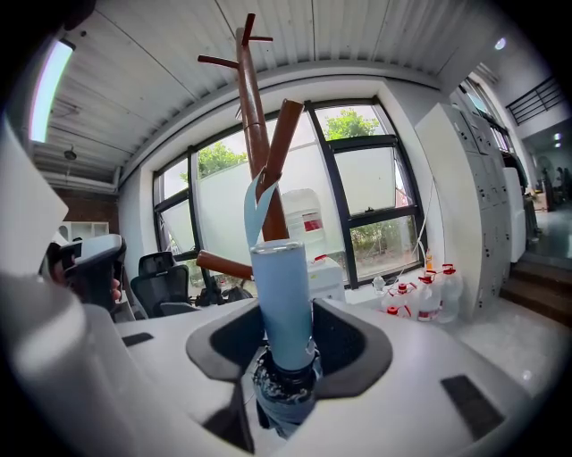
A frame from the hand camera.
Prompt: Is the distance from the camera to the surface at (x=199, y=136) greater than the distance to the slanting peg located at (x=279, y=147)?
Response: Yes.

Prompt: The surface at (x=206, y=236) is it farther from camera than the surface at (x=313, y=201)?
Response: Yes.

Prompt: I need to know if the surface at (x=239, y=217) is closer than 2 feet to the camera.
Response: No.

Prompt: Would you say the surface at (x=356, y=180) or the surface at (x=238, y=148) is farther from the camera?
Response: The surface at (x=238, y=148).

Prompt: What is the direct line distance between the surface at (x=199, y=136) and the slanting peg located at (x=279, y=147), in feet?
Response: 7.0 feet.

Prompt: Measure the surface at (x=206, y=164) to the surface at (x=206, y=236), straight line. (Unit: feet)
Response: 3.2 feet.

